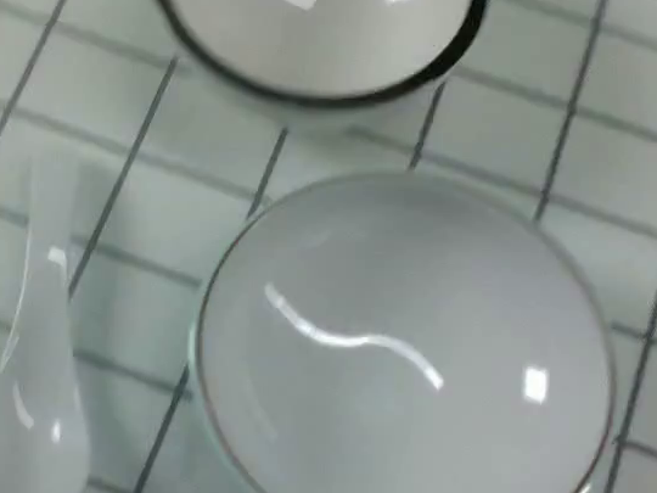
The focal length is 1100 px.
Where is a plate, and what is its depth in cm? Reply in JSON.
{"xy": [405, 364], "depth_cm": 38.3}
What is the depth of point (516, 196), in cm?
41.1
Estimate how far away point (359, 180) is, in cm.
35.7
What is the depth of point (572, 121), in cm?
42.4
